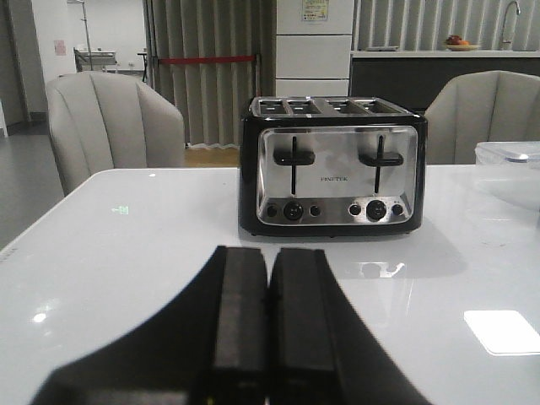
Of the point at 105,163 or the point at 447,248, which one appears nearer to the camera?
the point at 447,248

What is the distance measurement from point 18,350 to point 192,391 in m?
0.403

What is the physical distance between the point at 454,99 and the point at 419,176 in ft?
4.092

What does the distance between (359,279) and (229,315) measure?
427mm

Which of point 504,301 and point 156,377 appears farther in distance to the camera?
point 504,301

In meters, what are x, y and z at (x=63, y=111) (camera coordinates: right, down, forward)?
(-0.667, -0.231, 1.342)

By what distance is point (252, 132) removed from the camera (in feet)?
1.789

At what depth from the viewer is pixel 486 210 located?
27.43 inches

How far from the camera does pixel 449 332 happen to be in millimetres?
402

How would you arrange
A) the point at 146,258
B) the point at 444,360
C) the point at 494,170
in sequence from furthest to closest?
1. the point at 494,170
2. the point at 146,258
3. the point at 444,360

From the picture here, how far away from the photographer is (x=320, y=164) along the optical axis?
556 millimetres

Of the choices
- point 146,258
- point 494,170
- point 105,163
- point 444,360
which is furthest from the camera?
point 105,163

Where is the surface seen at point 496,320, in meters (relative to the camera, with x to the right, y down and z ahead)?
(0.227, 0.137, 0.419)

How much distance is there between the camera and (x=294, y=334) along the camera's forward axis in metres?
0.080

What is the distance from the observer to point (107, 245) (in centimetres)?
57.5

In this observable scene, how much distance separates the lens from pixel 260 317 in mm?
86

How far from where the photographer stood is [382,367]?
7.3 centimetres

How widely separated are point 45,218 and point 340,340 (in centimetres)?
68.8

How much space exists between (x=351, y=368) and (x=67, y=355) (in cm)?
37.8

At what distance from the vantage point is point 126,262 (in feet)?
1.730

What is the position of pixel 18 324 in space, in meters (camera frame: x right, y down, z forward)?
(-0.250, 0.139, 0.413)

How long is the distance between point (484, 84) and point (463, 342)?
151.7 centimetres
